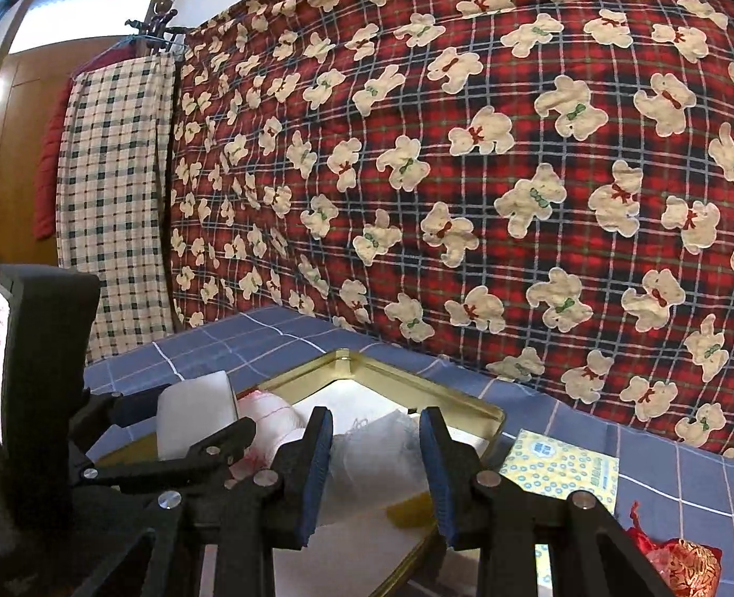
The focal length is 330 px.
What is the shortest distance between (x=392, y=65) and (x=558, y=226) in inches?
11.57

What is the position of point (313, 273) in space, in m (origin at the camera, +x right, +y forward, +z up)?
(-0.090, 0.542, 0.043)

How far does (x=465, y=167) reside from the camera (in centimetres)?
32.7

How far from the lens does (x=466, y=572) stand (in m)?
0.13

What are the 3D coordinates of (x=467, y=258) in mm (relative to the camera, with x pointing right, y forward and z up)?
(115, 362, 48)

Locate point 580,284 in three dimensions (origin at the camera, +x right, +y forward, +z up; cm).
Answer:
(22.2, 28.7, 2.0)

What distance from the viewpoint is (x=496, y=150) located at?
0.983 ft

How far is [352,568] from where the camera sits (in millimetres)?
152

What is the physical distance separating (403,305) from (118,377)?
41.6 cm

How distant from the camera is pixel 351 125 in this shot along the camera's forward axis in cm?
40.5

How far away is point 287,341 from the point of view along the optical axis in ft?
1.57

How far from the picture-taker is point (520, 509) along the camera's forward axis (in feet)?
0.18

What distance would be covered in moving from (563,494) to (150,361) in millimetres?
510

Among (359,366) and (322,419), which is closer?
(322,419)

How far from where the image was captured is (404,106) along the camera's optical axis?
0.35 meters

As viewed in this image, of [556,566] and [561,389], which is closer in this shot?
[556,566]

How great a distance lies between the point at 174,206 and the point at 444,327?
85.3 centimetres

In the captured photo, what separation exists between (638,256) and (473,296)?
199mm

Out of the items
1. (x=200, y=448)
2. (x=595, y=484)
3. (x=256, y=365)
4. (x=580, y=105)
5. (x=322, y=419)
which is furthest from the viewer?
(x=256, y=365)

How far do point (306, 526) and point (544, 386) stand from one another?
0.38m

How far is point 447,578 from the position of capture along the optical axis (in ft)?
0.45

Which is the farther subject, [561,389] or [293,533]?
[561,389]

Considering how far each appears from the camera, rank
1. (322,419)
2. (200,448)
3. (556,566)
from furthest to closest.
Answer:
(200,448)
(322,419)
(556,566)
